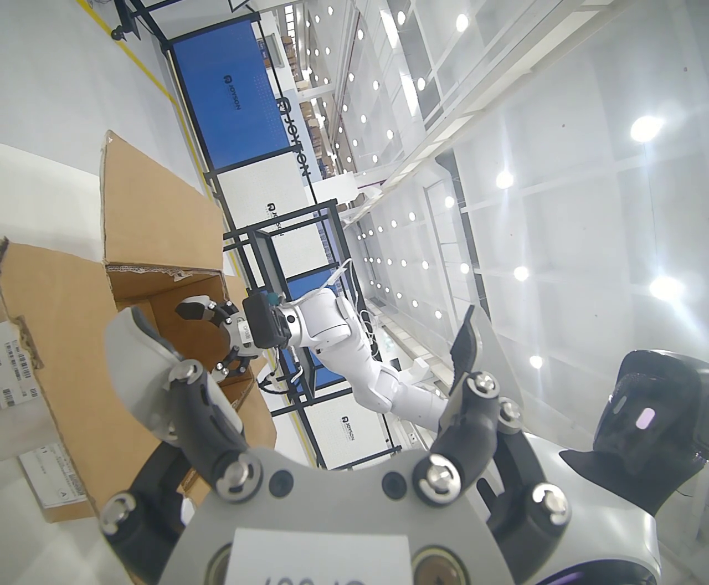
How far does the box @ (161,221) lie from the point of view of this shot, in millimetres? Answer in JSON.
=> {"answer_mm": 316}
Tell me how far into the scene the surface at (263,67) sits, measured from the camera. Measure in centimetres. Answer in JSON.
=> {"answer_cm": 283.5}
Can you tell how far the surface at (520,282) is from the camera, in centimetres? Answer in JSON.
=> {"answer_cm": 475.8}
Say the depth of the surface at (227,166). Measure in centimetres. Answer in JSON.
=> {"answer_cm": 296.4}
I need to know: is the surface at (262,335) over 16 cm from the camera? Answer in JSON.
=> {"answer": true}
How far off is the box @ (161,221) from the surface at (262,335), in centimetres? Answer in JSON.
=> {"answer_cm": 18.5}
